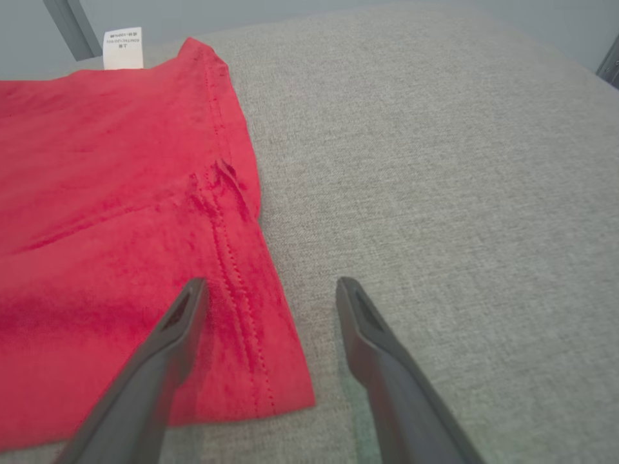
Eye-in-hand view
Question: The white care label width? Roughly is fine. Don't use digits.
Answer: three centimetres

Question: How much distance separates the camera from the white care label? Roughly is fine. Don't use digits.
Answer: twenty-one centimetres

